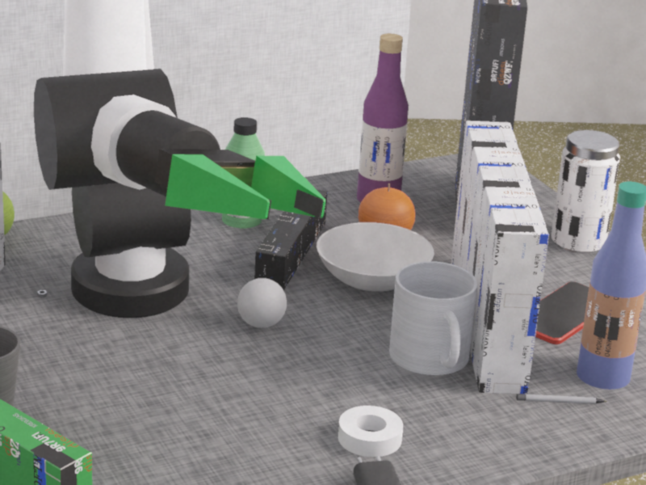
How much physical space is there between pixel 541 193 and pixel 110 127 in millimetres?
920

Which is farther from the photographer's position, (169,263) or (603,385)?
(169,263)

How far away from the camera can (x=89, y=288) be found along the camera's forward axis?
1.81m

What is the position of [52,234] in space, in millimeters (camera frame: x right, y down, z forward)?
(-343, -11, 1995)

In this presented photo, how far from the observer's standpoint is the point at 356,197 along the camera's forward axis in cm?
214.4

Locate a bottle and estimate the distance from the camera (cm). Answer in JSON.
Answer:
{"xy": [383, 123], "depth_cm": 206.4}

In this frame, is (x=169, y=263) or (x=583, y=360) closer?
(x=583, y=360)

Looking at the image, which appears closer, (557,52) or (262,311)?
(262,311)

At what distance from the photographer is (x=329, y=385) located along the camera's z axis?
5.604 feet

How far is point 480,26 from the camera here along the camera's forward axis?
1922mm

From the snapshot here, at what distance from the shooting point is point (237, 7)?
2372mm

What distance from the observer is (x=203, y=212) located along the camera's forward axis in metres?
2.07

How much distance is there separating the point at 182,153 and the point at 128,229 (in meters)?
0.44

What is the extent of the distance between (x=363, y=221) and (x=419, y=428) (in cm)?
42.4

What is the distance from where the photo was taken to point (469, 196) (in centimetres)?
184.2

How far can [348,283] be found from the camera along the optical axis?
1885 mm

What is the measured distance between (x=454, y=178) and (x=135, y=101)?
0.86 meters

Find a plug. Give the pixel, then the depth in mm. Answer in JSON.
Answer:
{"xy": [375, 473], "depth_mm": 1532}

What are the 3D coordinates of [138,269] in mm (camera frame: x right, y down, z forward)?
(-213, 31, 1817)
